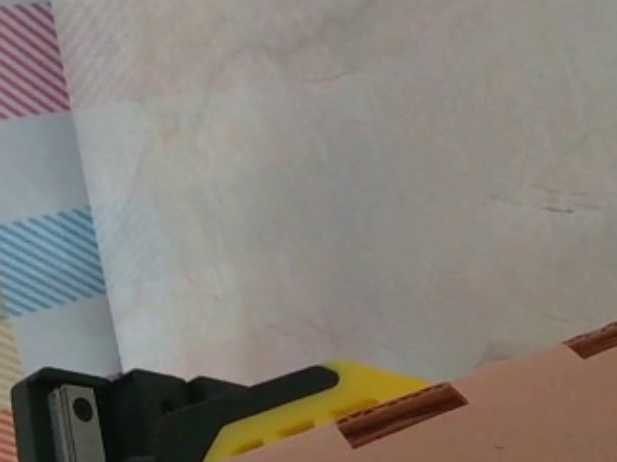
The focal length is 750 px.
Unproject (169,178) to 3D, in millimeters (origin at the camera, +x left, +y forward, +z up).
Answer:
(75, 426, 28)

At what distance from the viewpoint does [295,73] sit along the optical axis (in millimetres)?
267

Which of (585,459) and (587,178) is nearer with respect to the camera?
(585,459)

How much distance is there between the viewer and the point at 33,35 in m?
0.64

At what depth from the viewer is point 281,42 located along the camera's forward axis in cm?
27.1

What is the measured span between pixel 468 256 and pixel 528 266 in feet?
0.08

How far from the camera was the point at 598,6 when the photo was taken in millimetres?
145

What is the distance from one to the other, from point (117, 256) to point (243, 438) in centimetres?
45.6

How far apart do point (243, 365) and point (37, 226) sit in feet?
1.19

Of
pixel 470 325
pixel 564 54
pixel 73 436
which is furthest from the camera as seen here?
pixel 470 325

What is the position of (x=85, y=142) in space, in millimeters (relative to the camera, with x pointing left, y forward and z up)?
(167, 593, 66)

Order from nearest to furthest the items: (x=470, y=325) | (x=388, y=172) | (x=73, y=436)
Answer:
1. (x=73, y=436)
2. (x=470, y=325)
3. (x=388, y=172)

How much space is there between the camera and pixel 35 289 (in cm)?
70.1

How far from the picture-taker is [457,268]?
0.21 m

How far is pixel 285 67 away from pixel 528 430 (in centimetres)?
19.0

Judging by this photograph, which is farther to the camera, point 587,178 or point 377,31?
point 377,31

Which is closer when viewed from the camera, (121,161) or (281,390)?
(281,390)

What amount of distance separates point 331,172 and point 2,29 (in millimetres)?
466

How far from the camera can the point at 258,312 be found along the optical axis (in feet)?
1.16

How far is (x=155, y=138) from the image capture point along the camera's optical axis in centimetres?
43.0

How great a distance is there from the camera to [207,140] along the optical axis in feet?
1.18

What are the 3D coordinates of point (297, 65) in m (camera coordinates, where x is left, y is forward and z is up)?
(0.003, 0.264, 0.057)

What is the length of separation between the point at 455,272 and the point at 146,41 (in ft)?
0.84
